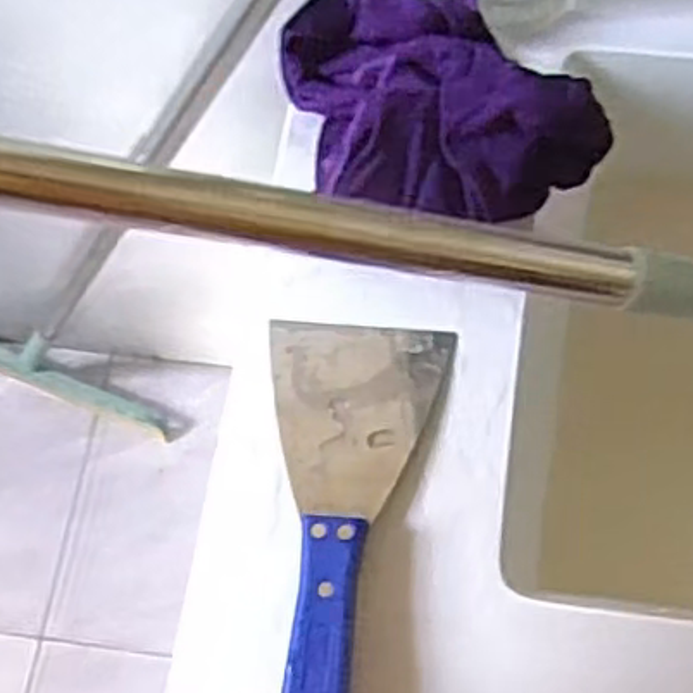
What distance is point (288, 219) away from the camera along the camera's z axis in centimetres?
38.2

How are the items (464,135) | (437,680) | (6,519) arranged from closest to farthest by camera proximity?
(437,680), (464,135), (6,519)

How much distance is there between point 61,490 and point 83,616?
0.171m

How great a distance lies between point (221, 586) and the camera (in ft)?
1.664

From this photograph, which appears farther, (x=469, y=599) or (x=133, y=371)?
(x=133, y=371)

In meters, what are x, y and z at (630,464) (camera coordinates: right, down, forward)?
(0.201, 0.083, 0.723)

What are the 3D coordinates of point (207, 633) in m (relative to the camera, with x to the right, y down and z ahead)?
(-0.068, 0.140, 0.500)

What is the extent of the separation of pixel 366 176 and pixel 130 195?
0.599ft

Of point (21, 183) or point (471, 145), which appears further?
point (471, 145)

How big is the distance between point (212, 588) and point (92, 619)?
916mm

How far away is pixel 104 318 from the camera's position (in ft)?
4.805

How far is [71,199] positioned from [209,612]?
0.742ft

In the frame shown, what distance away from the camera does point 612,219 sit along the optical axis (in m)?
0.667

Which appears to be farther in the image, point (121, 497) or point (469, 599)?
point (121, 497)

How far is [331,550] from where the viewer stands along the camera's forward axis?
1.600ft

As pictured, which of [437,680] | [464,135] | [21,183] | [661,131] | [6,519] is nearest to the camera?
[21,183]

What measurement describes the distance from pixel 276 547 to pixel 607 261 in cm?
21.9

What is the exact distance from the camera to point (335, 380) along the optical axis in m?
0.542

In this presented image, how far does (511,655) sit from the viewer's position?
1.590 ft

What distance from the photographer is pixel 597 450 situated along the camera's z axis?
728 millimetres

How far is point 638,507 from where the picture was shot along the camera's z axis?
28.46 inches

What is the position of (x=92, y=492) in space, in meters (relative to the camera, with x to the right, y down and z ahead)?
(-0.340, 0.197, 1.406)

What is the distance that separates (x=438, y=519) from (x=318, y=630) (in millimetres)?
82
